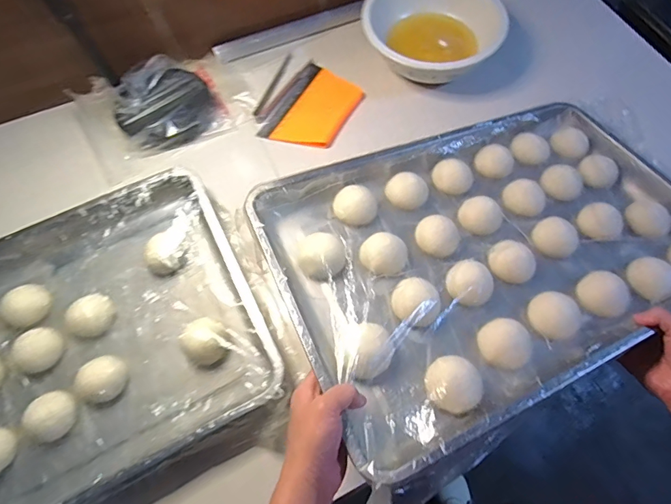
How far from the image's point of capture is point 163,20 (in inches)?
31.45

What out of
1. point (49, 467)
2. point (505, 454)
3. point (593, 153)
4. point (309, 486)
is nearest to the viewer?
point (309, 486)

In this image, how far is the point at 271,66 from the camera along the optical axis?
84.9cm

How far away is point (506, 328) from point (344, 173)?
306 mm

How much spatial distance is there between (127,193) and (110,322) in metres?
0.198

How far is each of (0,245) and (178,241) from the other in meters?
0.260

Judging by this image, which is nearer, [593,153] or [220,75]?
[593,153]

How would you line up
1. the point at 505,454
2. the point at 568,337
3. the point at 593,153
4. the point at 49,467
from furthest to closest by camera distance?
the point at 505,454 → the point at 593,153 → the point at 49,467 → the point at 568,337

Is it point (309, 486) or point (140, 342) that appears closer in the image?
point (309, 486)

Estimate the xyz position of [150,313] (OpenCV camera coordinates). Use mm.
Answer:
(-253, 85, 634)

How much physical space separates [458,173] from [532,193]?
0.375 feet

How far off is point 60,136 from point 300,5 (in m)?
0.509

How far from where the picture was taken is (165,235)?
664 mm

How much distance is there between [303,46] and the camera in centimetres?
87.2

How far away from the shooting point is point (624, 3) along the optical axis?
3.378ft

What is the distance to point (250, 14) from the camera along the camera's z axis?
850 mm

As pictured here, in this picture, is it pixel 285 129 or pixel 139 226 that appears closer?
pixel 139 226

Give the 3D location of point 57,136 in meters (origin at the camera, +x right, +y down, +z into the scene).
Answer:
(-0.491, -0.208, 0.832)

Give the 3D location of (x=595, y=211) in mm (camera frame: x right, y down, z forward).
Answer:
(380, -60, 584)

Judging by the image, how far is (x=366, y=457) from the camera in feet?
1.325

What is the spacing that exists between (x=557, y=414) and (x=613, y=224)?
1.006 meters

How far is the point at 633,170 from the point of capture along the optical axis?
63.2 cm

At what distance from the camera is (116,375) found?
1.993 feet
